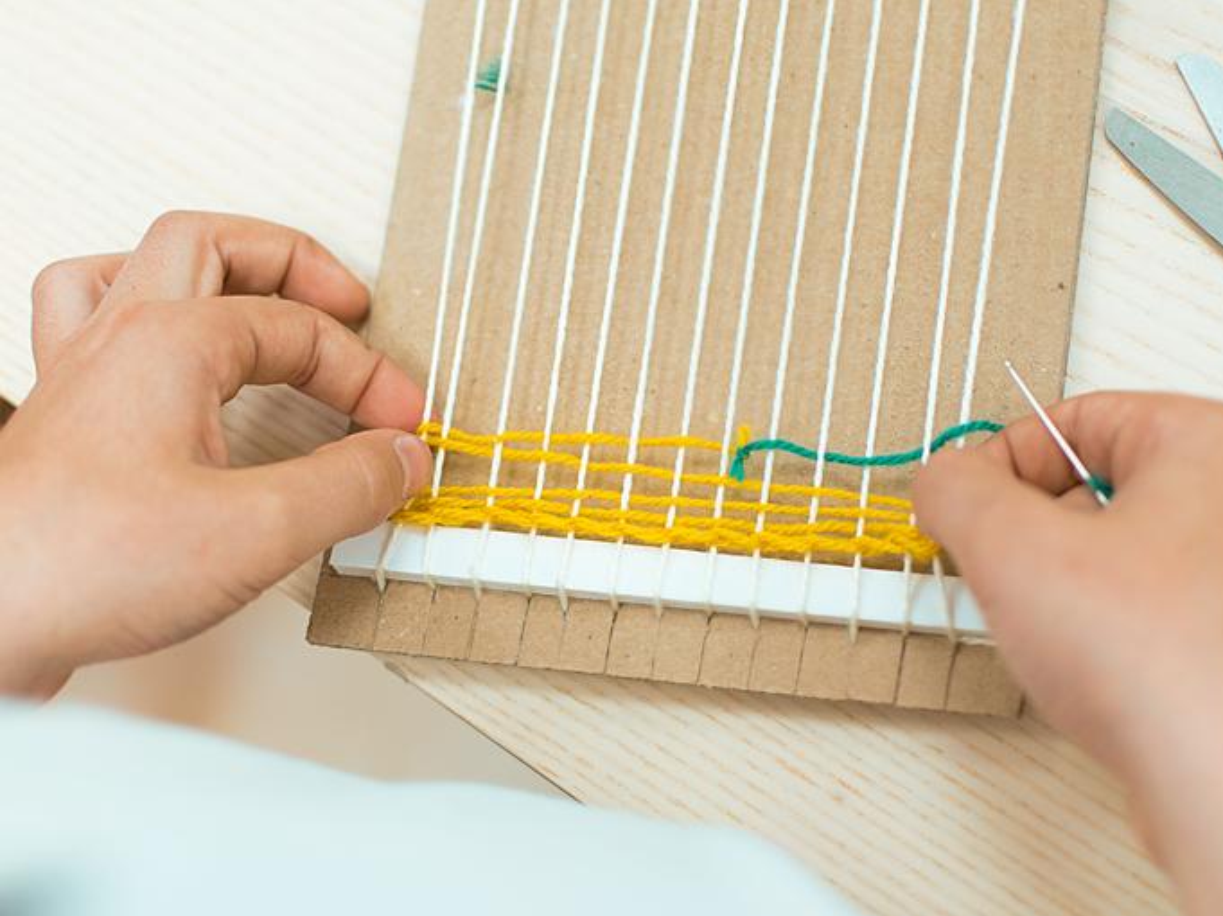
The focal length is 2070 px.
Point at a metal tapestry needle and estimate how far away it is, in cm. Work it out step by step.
Position in the image: (1060, 439)
Opposite edges: (1004, 361), (1107, 507)
Apparent size = sqrt((1107 - 1004)^2 + (507 - 361)^2) = 179 px
Real size: about 4.1 cm
Distance = focal length * real size / apparent size = 2070 * 4.1 / 179 = 47.4 cm
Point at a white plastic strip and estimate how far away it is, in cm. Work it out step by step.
Position in the image: (645, 575)
Opposite edges: (338, 548), (979, 613)
Apparent size = sqrt((979 - 338)^2 + (613 - 548)^2) = 644 px
Real size: about 15.9 cm
Distance = focal length * real size / apparent size = 2070 * 15.9 / 644 = 51.1 cm
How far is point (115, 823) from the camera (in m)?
0.418
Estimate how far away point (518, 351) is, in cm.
53.5
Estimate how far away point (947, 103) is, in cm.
53.0
